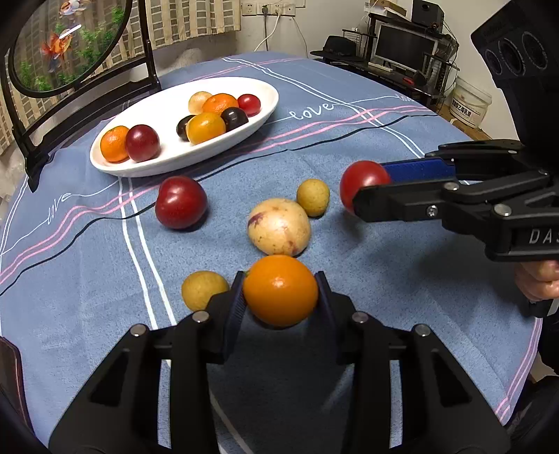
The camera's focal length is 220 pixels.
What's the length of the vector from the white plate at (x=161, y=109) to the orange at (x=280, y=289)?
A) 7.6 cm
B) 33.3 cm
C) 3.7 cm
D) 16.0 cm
B
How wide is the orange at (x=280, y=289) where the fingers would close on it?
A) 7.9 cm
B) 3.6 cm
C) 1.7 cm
B
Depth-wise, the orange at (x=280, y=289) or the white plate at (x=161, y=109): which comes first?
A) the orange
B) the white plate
A
